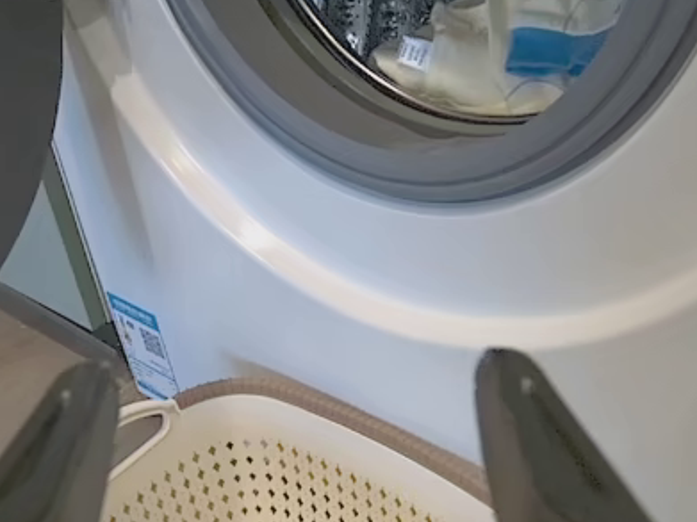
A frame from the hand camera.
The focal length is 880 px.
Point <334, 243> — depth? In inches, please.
20.3
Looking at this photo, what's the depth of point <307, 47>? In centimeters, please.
52.1
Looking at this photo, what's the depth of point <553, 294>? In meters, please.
0.428
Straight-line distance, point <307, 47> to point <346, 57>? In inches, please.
1.2
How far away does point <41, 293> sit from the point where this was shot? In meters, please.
0.810
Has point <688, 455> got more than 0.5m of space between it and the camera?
No
